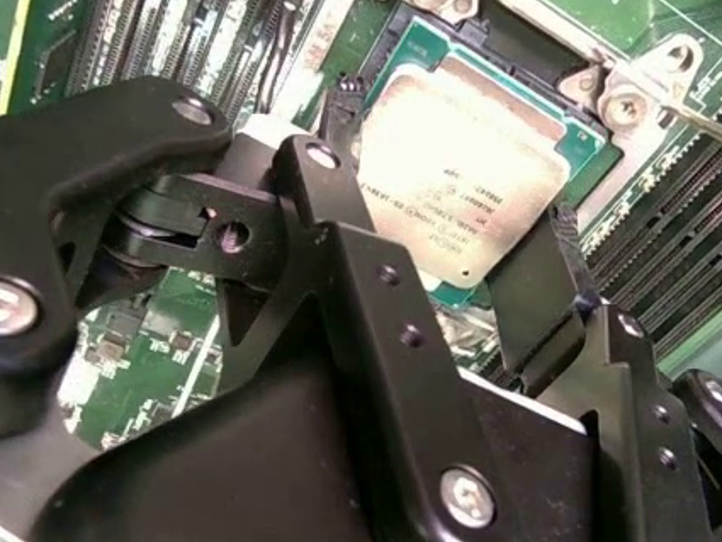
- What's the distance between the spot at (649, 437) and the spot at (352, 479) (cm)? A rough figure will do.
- The straight-line distance between the spot at (649, 437) and the spot at (352, 479) is 5 centimeters.
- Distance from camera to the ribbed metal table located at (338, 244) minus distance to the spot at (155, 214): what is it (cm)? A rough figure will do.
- I'd need a view that shows the ribbed metal table, and this one doesn't.
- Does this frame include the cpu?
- yes
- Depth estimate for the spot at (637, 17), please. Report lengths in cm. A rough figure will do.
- The camera is separated from the spot at (637, 17) by 13 centimeters.
